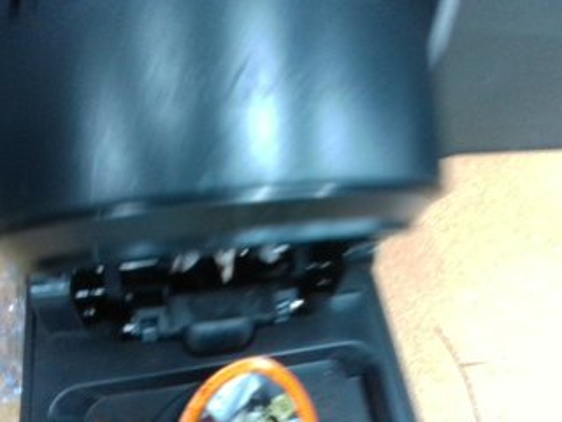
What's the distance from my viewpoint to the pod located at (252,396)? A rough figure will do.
I'd say 153 millimetres.

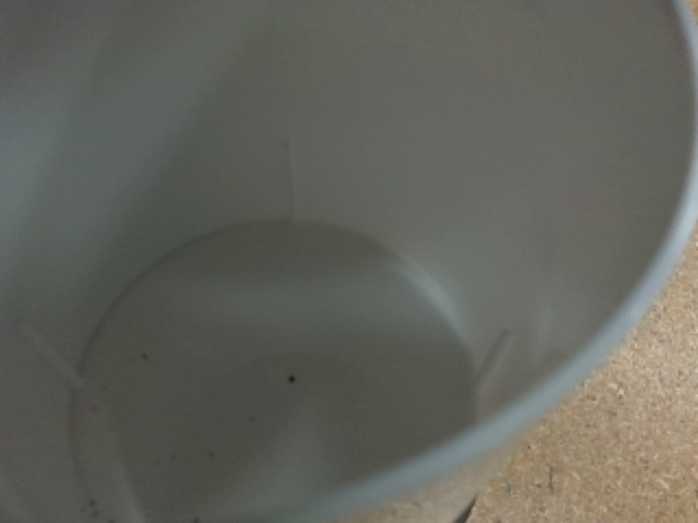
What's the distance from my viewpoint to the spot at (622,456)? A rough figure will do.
I'd say 200 millimetres.

